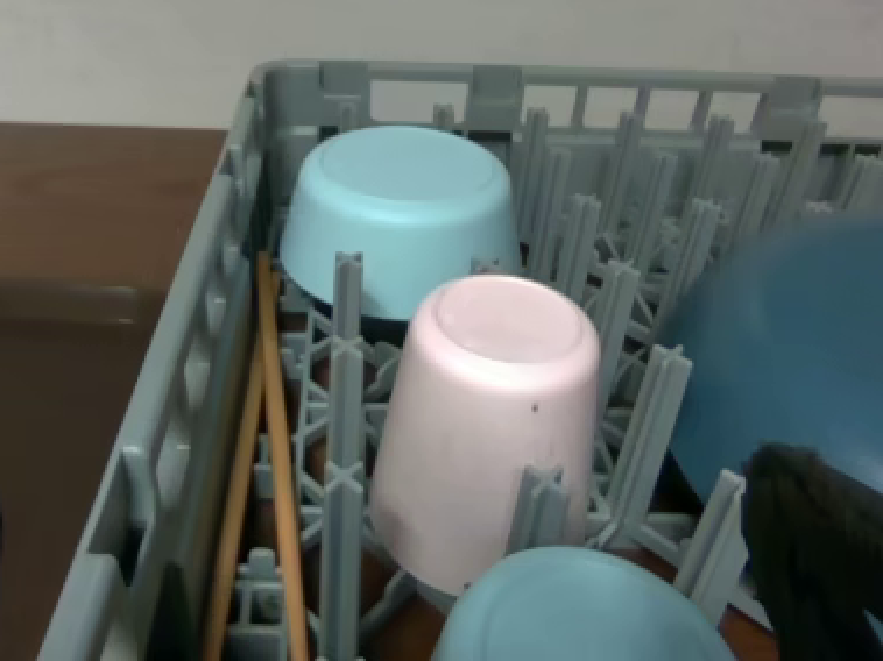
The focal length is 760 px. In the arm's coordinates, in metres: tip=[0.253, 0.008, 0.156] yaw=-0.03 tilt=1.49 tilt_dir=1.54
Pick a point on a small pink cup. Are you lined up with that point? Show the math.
Small pink cup: pixel (497, 371)
Going straight down, the gripper lands: below the picture
Offset right in the picture ~ 0.039 m
Offset up in the picture ~ 0.098 m
Picture right, in the arm's axes = (cos(yaw), sin(yaw)) = (cos(-0.03), sin(-0.03)) = (1.000, -0.030)
Picture up, in the arm's axes = (-sin(yaw), cos(yaw)) = (0.030, 1.000)
Move = offset right * picture right + offset up * picture up = 0.039 * (1.000, -0.030) + 0.098 * (0.030, 1.000) = (0.042, 0.097) m
New position = tip + move = (0.253, 0.008) + (0.042, 0.097) = (0.295, 0.105) m
Distance to move = sqrt(0.042**2 + 0.097**2) = 0.106 m
Lined up (within 0.02 m)? 0.106 >= 0.02, so no
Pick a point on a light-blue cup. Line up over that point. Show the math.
Light-blue cup: pixel (404, 187)
Going straight down, the gripper lands: below the picture
Offset right in the picture ~ 0.021 m
Offset up in the picture ~ 0.233 m
Picture right, in the arm's axes = (cos(yaw), sin(yaw)) = (cos(-0.03), sin(-0.03)) = (1.000, -0.030)
Picture up, in the arm's axes = (-sin(yaw), cos(yaw)) = (0.030, 1.000)
Move = offset right * picture right + offset up * picture up = 0.021 * (1.000, -0.030) + 0.233 * (0.030, 1.000) = (0.028, 0.232) m
New position = tip + move = (0.253, 0.008) + (0.028, 0.232) = (0.281, 0.240) m
Distance to move = sqrt(0.028**2 + 0.232**2) = 0.234 m
Lined up to begin with (within 0.02 m)? 0.234 >= 0.02, so no
